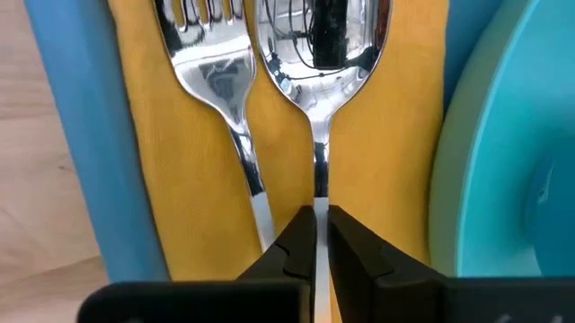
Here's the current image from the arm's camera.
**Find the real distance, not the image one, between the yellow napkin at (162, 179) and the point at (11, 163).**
About 3.6 centimetres.

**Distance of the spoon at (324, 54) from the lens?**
About 8.8 centimetres.

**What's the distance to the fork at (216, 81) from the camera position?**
About 8.3 centimetres.

